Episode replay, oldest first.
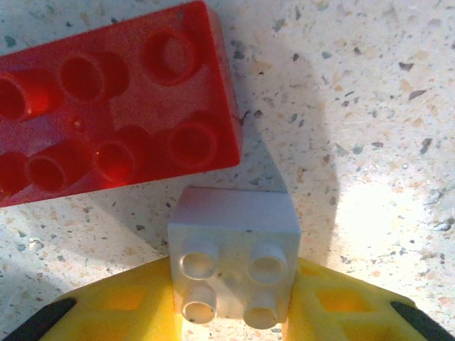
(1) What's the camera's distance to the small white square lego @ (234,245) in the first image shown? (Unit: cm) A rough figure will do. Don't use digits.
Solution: seven centimetres
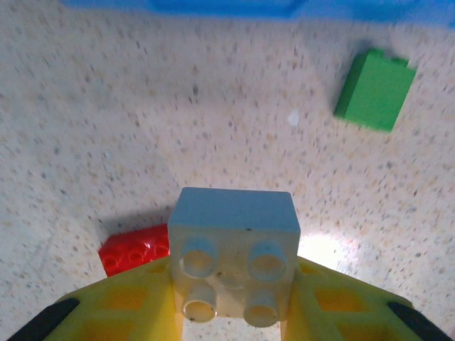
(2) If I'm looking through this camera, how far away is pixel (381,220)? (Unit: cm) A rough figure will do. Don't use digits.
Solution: nineteen centimetres
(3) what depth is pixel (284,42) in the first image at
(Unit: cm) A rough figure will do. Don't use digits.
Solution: six centimetres
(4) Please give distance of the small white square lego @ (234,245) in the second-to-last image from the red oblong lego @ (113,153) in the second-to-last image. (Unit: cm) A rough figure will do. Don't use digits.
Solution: four centimetres
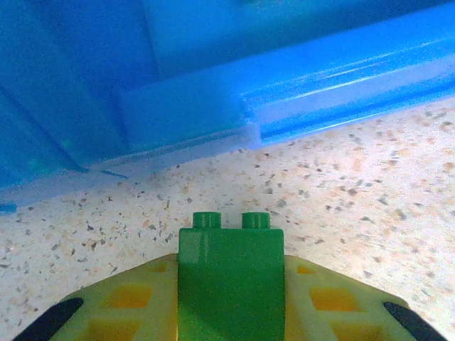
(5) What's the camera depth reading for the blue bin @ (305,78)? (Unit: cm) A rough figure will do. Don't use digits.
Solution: six centimetres
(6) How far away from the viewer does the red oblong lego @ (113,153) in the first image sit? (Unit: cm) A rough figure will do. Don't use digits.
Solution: six centimetres
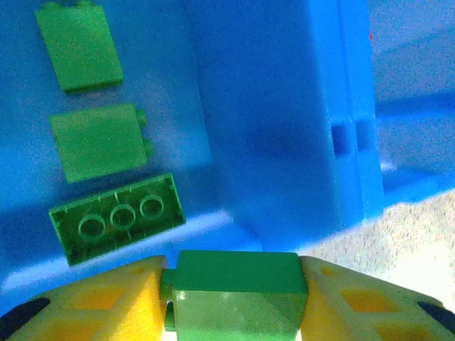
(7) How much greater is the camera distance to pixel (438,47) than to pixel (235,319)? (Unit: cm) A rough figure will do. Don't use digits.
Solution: ten centimetres
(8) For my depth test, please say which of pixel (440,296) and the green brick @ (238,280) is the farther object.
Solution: pixel (440,296)
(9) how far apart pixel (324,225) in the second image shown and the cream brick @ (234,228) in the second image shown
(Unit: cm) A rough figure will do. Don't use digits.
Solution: fourteen centimetres
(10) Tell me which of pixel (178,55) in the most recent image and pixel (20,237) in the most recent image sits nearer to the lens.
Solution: pixel (20,237) in the most recent image
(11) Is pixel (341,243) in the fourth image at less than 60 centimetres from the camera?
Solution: yep
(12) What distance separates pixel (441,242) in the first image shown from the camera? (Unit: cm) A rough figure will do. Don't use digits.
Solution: eight centimetres
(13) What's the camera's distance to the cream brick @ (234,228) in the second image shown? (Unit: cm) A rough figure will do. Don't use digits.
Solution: seven centimetres
